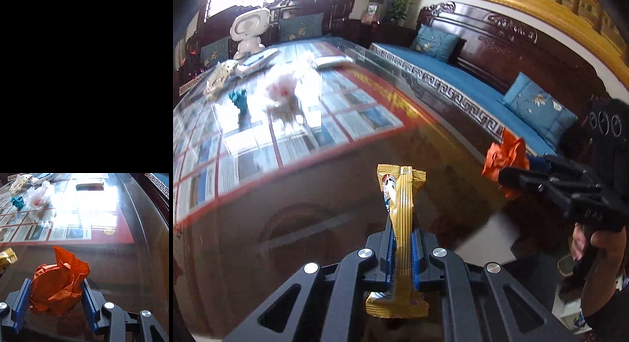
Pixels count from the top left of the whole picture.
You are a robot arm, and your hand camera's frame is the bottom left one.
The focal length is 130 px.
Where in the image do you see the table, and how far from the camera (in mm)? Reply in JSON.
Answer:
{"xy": [150, 254], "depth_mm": 243}

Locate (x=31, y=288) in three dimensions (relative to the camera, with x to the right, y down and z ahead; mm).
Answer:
(-46, 28, 107)

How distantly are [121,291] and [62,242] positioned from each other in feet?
0.531

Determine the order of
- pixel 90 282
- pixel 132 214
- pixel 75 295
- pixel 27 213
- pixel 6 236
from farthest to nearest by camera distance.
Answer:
pixel 27 213
pixel 132 214
pixel 6 236
pixel 90 282
pixel 75 295

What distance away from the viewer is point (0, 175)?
60.15 inches

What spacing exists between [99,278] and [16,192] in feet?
2.202

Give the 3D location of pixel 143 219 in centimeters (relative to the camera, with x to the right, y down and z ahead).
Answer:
(16.9, -9.9, 32.5)

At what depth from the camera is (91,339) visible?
15.1 centimetres

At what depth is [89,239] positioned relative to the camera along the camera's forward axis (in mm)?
280

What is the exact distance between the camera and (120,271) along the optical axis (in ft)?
0.731

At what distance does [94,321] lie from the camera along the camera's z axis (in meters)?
0.074

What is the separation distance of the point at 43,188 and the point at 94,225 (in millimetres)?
203

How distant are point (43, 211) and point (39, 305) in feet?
1.160

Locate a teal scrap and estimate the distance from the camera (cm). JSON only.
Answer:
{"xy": [17, 202], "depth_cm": 39.8}

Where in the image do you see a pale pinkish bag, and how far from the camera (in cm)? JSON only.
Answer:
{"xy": [41, 196], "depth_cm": 34.0}

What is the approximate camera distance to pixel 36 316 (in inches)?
6.80

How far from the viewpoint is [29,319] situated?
0.552ft

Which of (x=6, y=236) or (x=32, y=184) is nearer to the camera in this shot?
(x=6, y=236)

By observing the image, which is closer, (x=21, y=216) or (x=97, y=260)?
(x=97, y=260)

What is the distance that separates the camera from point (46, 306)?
0.328 feet
